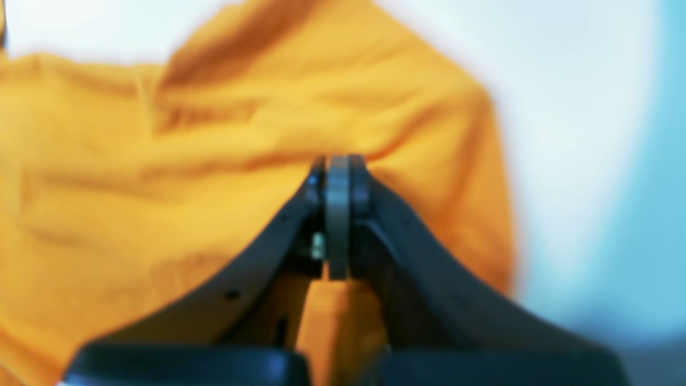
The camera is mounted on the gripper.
Question: Less than 200 millimetres from the camera: is that where the point at (662, 50) is?
Answer: Yes

Question: What's the depth of the point at (558, 148) in this frame (millimetres)? A rough figure will do.
Answer: That's 117 millimetres.

Question: Say how much deeper the point at (663, 53) sits than the point at (453, 358). In millimetres, please. A rough figure will do.
Answer: by 71 millimetres

Question: Range to the point at (474, 114) (millimetres)? A rough figure will do.
Answer: The point at (474, 114) sits about 120 millimetres away.

Question: Say which is more distant from the camera: the point at (661, 304) or the point at (87, 29).
Answer: The point at (87, 29) is farther.

Question: Could you work out the distance between the point at (558, 148) and the point at (453, 358) (millimetres)? A rough figure will do.
Answer: Roughly 114 millimetres in a straight line.

